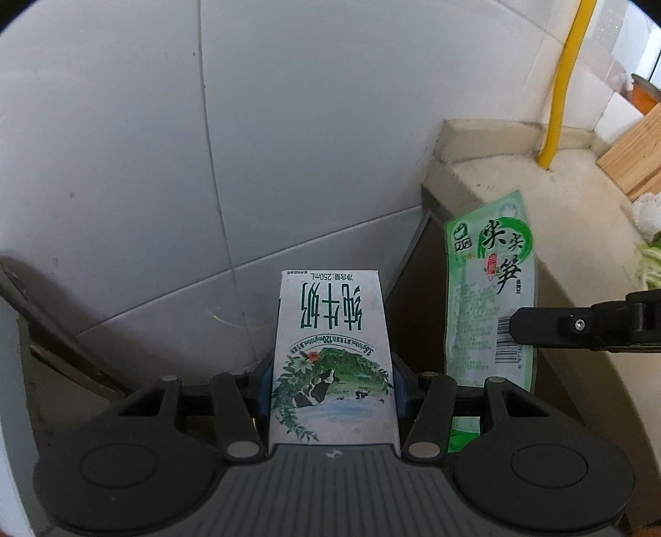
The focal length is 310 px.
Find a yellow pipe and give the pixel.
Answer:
[564, 83]

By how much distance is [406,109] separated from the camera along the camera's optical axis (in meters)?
0.205

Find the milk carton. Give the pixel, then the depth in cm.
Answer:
(331, 355), 12.4 cm

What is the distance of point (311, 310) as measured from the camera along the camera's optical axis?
5.49 inches

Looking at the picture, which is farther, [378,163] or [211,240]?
[378,163]

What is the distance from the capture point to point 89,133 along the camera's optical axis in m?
0.104

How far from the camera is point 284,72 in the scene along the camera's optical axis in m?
0.140

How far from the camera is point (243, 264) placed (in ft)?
0.854

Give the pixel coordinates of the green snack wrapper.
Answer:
(490,298)

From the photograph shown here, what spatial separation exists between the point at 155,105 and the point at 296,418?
0.526 feet

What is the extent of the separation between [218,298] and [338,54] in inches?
9.01

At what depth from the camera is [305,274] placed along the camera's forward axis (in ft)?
0.504

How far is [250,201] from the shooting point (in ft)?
0.683

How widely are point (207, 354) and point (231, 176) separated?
243 millimetres

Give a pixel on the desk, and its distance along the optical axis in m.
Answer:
[578, 231], 0.244 m

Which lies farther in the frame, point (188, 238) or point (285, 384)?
point (188, 238)

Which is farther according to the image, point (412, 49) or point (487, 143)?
point (487, 143)

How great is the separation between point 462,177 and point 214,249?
0.223 meters

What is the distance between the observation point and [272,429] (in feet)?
0.333

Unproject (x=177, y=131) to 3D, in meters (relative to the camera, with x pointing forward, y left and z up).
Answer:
(0.137, 0.084, 0.084)

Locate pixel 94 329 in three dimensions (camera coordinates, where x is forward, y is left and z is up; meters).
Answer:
(0.207, 0.207, -0.038)
